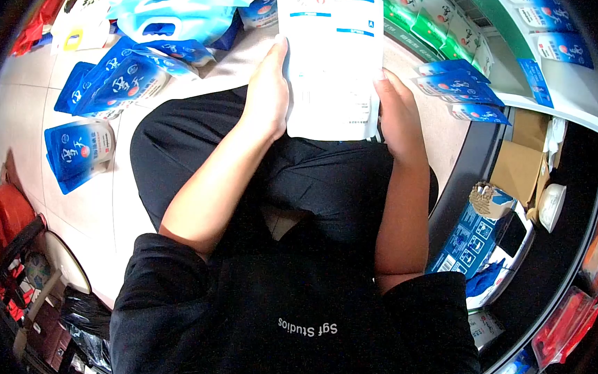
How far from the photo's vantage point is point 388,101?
7.95 inches

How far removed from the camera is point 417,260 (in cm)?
27.2

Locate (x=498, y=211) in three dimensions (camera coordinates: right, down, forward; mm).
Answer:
(428, 45, 304)

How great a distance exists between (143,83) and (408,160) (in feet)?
1.57

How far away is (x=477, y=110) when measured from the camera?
39.5 cm

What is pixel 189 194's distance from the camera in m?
0.23

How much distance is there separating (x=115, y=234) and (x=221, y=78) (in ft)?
1.89

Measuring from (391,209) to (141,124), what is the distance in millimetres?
377

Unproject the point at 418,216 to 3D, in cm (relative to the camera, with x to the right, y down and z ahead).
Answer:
(15.8, 3.7, 25.0)

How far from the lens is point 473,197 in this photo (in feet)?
1.28

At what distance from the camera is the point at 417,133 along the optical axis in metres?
0.21

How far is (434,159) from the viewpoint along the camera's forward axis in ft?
1.79

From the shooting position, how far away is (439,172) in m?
0.56

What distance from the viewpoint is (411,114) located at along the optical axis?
0.20 m

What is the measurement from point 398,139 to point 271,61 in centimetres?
15.6

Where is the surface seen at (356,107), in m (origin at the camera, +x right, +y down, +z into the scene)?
(0.063, -0.088, 0.219)
